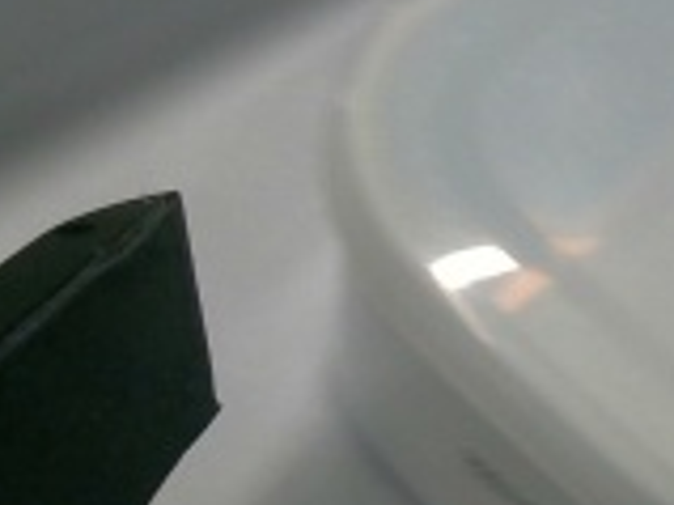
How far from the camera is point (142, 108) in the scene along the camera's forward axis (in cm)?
18.0

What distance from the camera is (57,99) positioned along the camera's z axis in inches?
7.08

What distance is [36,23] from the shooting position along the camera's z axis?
0.189 metres

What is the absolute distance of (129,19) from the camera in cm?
19.1

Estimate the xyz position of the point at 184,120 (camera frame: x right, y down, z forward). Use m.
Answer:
(-0.027, -0.024, 0.179)

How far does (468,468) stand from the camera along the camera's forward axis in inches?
5.75

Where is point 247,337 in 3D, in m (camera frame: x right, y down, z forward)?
(-0.014, 0.014, 0.157)

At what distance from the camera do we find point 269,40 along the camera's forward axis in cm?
19.1

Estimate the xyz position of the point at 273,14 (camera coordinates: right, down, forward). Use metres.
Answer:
(-0.012, -0.048, 0.195)

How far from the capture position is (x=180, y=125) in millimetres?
179

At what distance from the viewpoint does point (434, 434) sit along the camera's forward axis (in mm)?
149

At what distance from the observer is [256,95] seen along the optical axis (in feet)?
0.603
